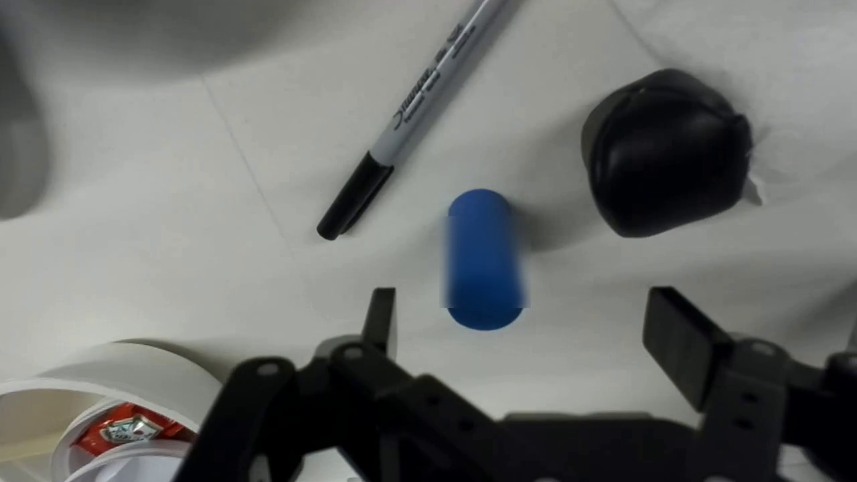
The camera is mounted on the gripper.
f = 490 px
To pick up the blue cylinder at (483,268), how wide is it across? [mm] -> About 26 millimeters.
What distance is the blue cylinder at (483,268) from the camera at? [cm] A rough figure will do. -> The blue cylinder at (483,268) sits about 17 centimeters away.
